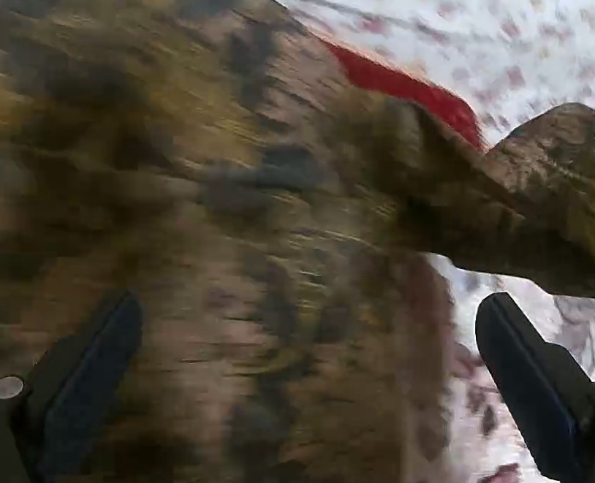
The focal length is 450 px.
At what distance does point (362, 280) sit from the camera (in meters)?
0.319

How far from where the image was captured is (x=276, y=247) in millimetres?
277

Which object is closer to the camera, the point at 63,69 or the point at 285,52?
the point at 63,69

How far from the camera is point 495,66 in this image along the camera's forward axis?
489mm

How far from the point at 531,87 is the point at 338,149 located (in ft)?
1.217

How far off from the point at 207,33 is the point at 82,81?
140mm

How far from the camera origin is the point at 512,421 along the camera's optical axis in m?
0.387

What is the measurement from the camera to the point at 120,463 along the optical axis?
0.187 meters

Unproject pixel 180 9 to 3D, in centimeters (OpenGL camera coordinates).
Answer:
(-9.4, 18.0, -31.2)

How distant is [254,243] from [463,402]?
0.258 metres

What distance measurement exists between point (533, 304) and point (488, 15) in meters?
0.331

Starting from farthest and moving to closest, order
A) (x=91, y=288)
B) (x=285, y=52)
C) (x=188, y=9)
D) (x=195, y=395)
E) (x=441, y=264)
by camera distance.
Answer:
(x=441, y=264)
(x=285, y=52)
(x=188, y=9)
(x=195, y=395)
(x=91, y=288)

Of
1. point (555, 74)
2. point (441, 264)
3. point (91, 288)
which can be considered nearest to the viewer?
point (91, 288)

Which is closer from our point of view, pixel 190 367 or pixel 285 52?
pixel 190 367

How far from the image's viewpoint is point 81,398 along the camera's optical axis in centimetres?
8.3

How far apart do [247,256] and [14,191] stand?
13.6cm

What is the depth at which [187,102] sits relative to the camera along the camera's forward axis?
27.4 centimetres

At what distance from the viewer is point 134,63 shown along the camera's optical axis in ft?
0.828

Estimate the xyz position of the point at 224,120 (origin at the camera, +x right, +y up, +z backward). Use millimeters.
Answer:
(-50, 81, -294)

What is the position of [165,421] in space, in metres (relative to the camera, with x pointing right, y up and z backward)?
(-0.066, -0.093, -0.209)

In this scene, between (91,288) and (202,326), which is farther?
(202,326)

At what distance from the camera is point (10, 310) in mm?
169

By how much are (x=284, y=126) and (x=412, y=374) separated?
216mm
